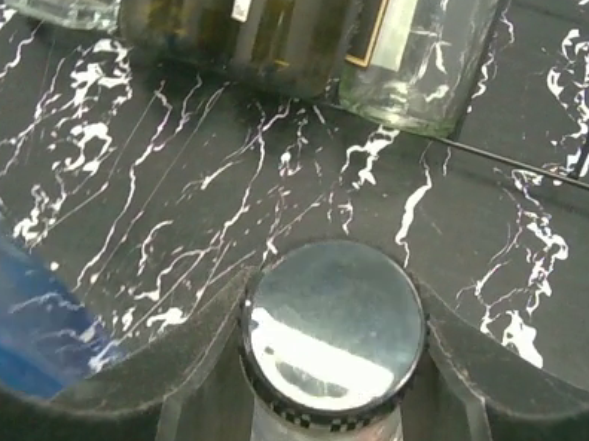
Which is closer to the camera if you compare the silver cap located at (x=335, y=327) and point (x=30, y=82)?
The silver cap located at (x=335, y=327).
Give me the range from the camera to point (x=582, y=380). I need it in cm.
Approx. 32.8 cm.
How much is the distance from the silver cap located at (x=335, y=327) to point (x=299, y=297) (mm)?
Approx. 9 mm.
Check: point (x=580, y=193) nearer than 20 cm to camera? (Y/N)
N.
